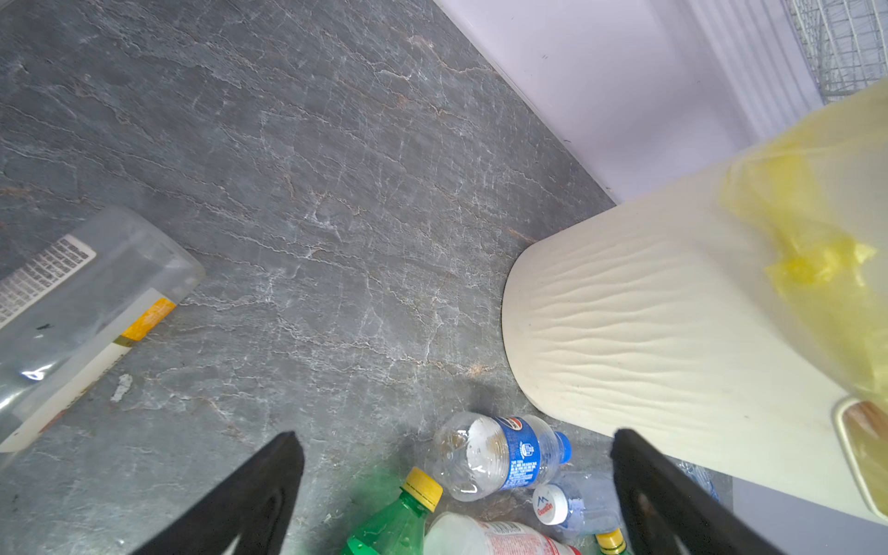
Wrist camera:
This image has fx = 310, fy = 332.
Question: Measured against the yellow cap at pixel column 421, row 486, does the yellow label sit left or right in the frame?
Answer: left

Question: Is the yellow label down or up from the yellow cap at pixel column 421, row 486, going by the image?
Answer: up

